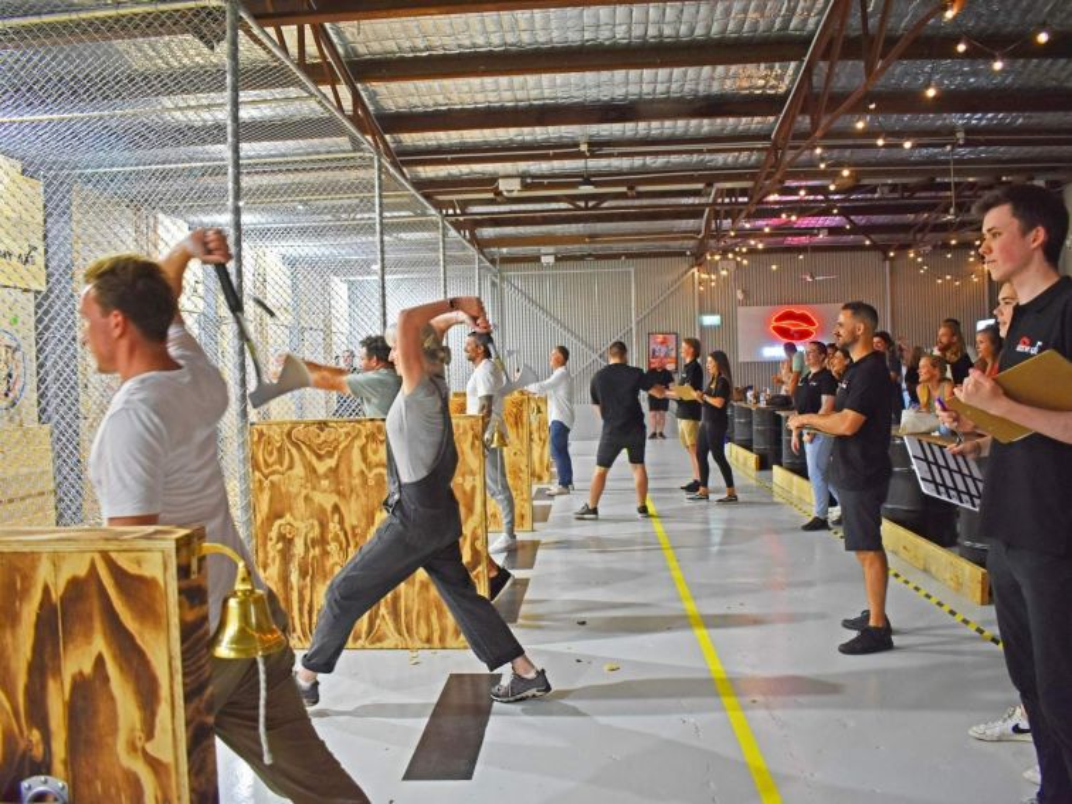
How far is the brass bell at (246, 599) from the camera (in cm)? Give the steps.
Opposite edges: (222, 544), (233, 659)
Physical size: about 23.4 cm
Size in pixels = sqrt((233 - 222)^2 + (659 - 544)^2) = 116 px
Focal length: about 850 px
Depth = focal length * physical size / size in pixels = 850 * 23.4 / 116 = 171.5 cm
